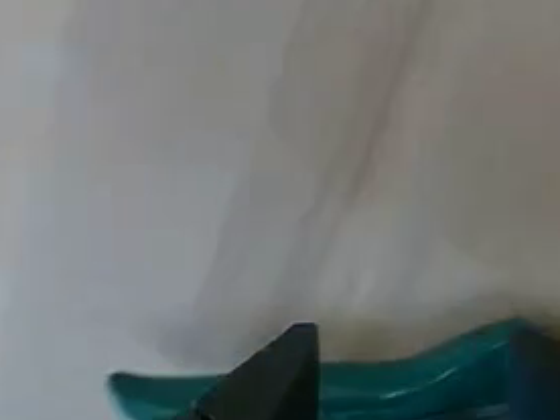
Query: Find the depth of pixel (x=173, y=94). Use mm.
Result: 139
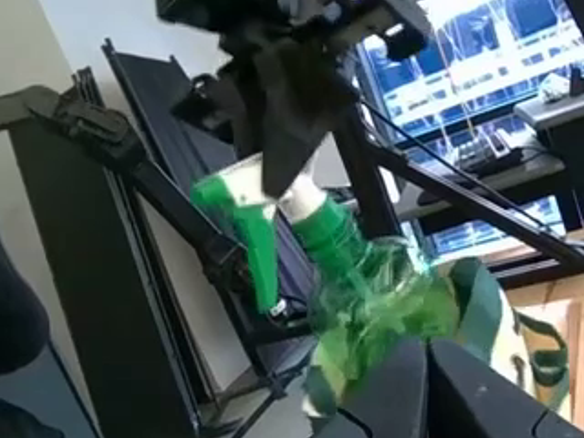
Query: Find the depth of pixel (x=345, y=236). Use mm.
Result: 343
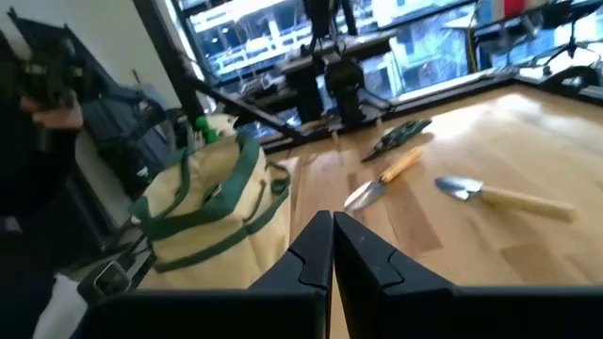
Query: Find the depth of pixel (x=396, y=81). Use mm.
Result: 3457
